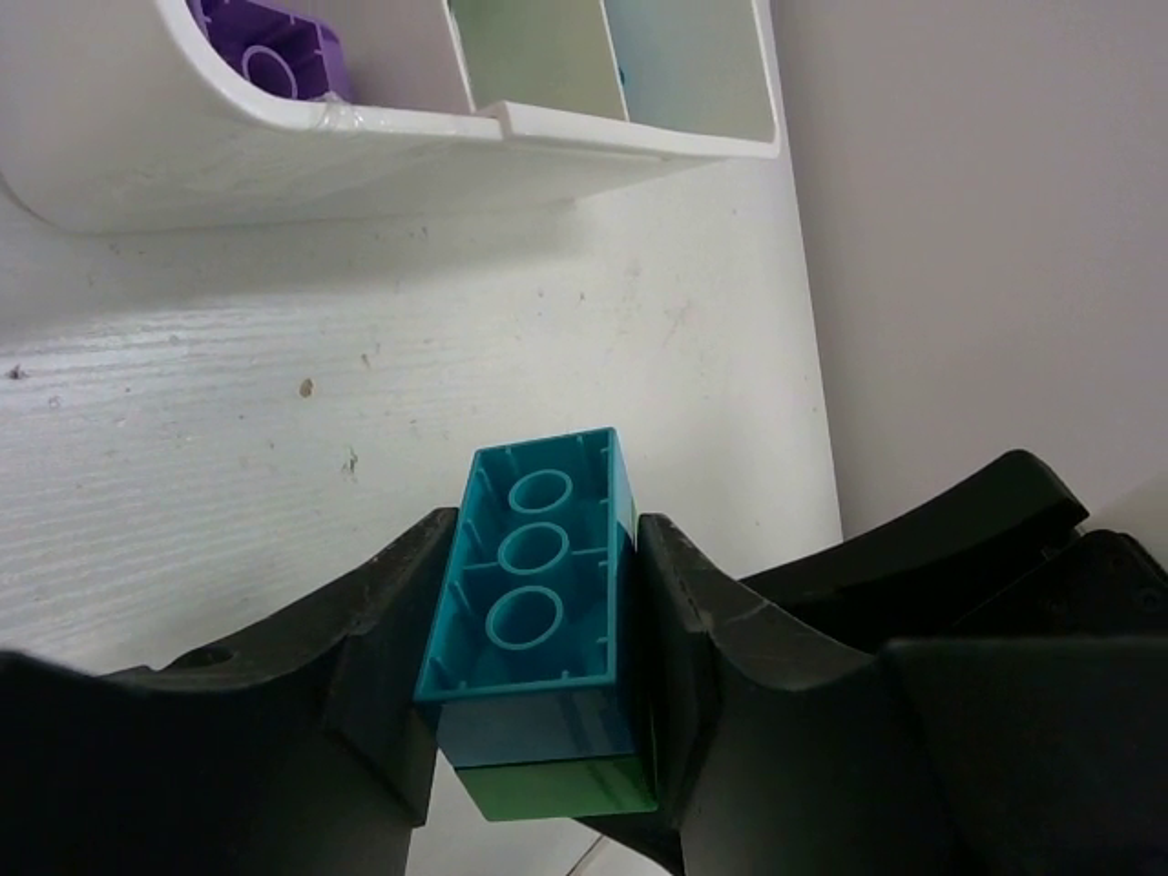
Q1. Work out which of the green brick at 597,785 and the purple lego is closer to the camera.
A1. The green brick.

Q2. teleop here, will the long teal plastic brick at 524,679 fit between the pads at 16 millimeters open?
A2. No.

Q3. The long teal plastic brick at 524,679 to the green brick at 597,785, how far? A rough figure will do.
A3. 23 millimeters.

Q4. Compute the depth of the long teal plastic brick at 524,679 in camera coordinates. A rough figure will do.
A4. 109 millimeters.

